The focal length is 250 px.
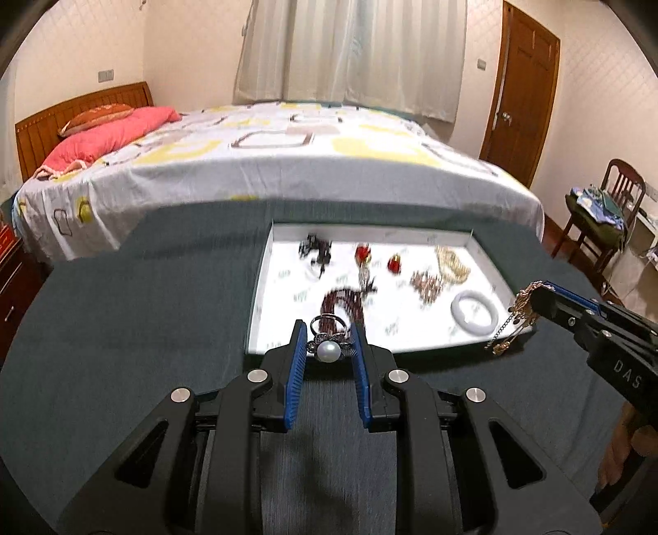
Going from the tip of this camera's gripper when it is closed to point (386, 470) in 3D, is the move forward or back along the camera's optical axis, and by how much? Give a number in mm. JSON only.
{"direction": "forward", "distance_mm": 20}

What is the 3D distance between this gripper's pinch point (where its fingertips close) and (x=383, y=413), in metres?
0.07

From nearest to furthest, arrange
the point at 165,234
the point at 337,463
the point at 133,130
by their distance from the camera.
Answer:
the point at 337,463, the point at 165,234, the point at 133,130

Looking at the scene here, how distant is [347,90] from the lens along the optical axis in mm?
1480

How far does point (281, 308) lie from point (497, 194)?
0.59 m

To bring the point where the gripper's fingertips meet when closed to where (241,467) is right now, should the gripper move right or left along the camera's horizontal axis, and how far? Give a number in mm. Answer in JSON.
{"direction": "left", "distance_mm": 20}

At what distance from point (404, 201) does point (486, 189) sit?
0.753 feet

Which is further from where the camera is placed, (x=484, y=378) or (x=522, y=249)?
(x=522, y=249)

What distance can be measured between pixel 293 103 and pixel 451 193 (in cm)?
144.2

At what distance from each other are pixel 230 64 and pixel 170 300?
1.92 m

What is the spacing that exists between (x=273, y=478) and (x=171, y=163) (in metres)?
0.62

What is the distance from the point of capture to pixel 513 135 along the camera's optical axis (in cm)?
161.0

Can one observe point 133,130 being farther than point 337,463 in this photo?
Yes

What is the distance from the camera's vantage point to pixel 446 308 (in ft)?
0.95

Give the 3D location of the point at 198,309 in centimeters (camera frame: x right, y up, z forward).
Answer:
(-15.0, -5.0, 26.0)

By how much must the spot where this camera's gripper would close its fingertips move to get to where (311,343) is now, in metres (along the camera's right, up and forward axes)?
(-0.009, -0.003, -0.010)

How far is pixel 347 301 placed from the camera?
276 millimetres

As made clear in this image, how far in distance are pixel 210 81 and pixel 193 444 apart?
213.3 cm

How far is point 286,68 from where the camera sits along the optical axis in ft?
4.39

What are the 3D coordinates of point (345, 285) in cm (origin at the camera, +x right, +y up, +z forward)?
(2.0, -2.4, 30.7)

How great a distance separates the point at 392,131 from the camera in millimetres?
851

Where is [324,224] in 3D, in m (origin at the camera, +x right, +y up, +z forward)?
(-0.007, 0.059, 0.357)

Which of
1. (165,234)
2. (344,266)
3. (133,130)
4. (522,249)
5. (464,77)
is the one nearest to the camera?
(344,266)

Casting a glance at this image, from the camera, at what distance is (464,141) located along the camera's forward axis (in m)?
1.75

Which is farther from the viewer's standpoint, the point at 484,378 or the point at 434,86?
the point at 434,86

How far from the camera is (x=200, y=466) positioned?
0.05m

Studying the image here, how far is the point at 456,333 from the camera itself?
0.850 feet
